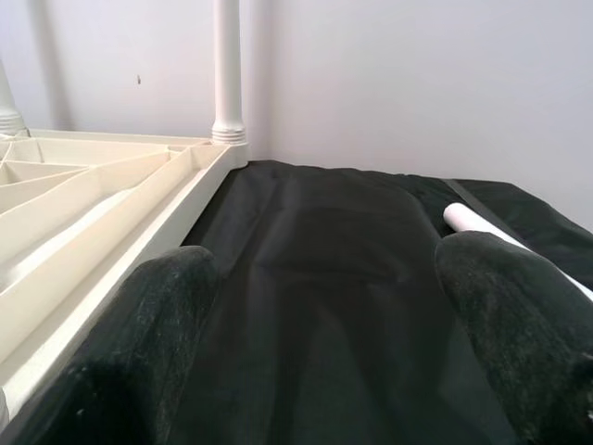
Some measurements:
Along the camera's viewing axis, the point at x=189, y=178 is 47.3 centimeters out.
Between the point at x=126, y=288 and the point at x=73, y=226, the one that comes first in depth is the point at x=126, y=288.
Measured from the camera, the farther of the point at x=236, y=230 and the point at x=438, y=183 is the point at x=438, y=183.
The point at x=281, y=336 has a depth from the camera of 23.7 centimeters.
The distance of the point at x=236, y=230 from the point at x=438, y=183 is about 33.0 centimeters.
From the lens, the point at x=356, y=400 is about 19.6 centimeters away.
